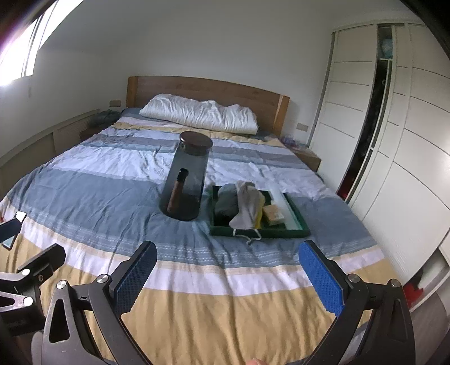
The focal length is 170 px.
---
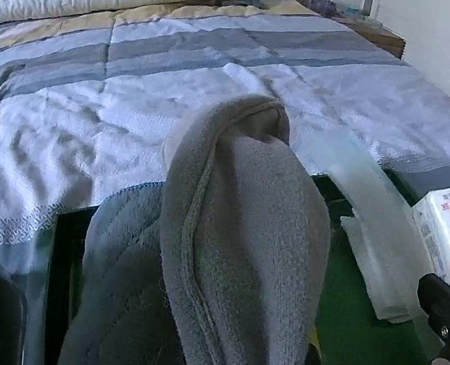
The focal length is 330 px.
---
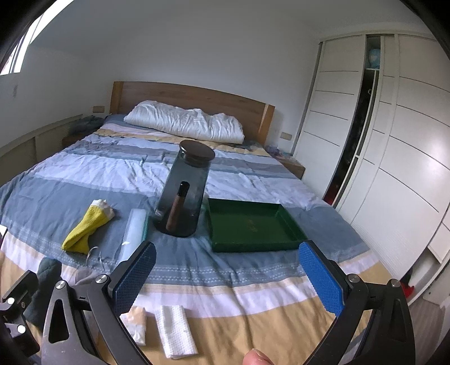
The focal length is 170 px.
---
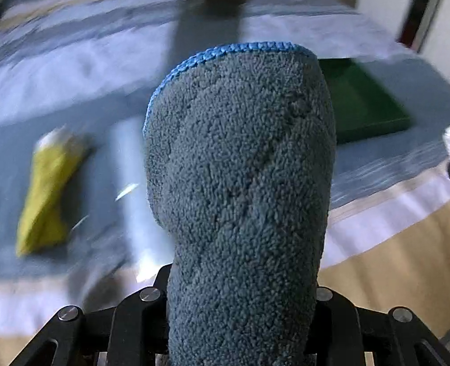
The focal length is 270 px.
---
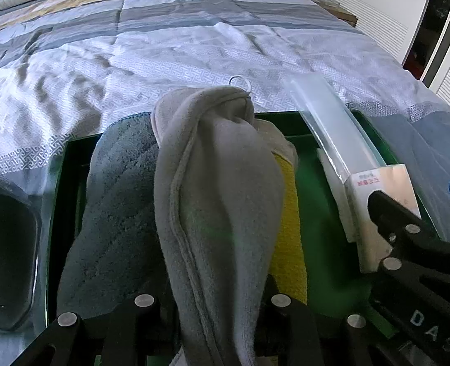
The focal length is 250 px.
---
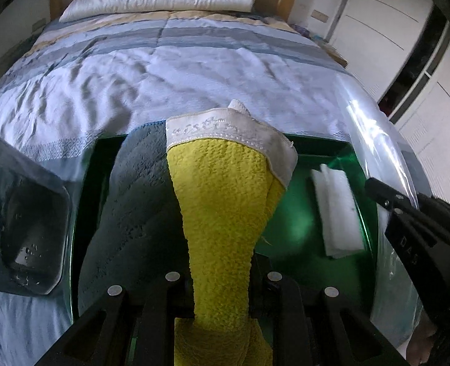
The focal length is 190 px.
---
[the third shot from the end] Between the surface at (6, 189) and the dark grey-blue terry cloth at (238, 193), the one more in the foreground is the dark grey-blue terry cloth at (238, 193).
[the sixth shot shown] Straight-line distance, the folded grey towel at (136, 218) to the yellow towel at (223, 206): 5.5 centimeters.
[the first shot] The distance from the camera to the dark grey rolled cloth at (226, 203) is 49.3 centimeters.
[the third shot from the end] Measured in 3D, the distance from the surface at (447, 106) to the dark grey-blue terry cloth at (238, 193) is 63.4 centimeters.
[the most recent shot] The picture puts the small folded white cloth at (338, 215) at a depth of 15.9 centimeters.
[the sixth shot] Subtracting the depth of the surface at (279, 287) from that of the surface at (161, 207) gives 3.7 centimeters.
